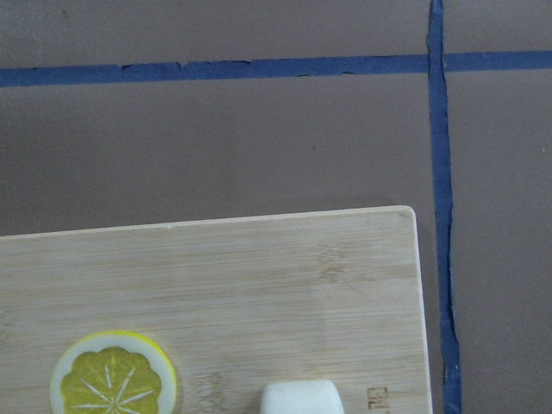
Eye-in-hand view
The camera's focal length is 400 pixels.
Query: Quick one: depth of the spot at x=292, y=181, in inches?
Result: 8.2 in
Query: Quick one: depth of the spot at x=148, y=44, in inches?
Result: 8.2 in
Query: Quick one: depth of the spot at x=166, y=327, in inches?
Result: 7.5 in
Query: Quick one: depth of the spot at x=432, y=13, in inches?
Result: 8.3 in
